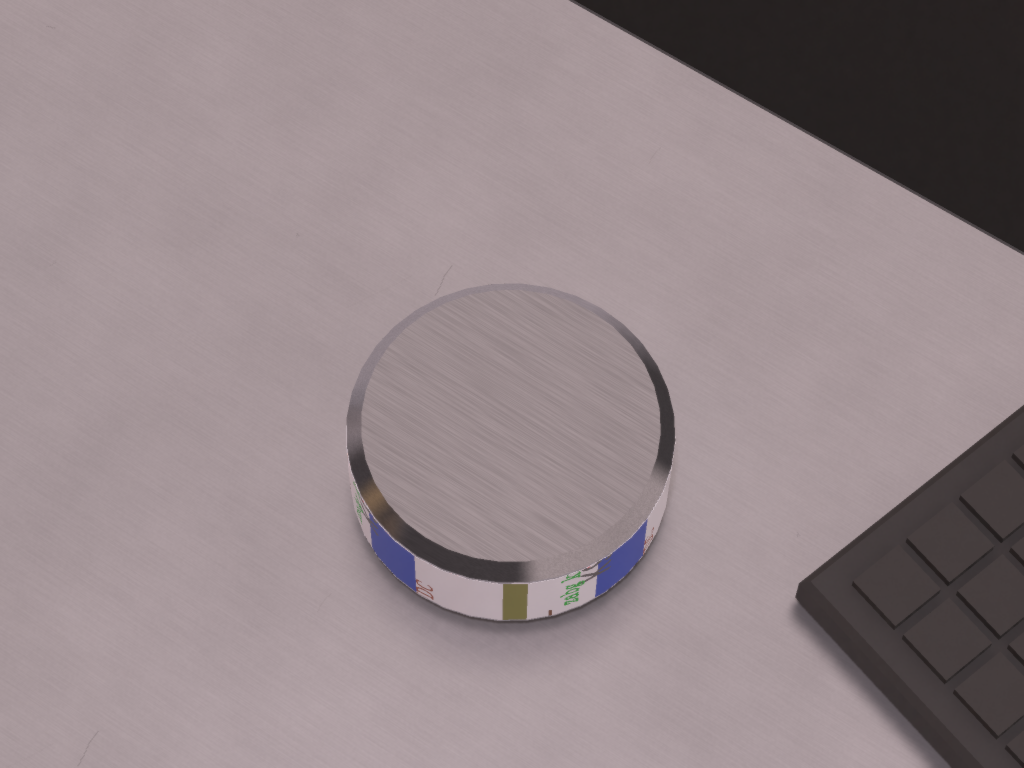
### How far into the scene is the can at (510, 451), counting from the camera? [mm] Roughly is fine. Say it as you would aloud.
Seven hundred thirty-eight millimetres

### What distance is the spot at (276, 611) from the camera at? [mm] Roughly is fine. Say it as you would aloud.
Seven hundred fifty-six millimetres

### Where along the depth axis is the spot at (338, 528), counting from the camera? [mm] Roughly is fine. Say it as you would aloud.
Seven hundred sixty-six millimetres

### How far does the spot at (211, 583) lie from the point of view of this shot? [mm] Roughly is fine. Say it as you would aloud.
Seven hundred fifty-nine millimetres

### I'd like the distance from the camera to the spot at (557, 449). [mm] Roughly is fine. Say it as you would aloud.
Seven hundred thirty-eight millimetres

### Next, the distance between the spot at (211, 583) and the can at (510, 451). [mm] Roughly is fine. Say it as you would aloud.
Eighty-nine millimetres

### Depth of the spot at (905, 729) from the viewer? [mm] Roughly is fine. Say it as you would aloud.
Seven hundred forty-three millimetres

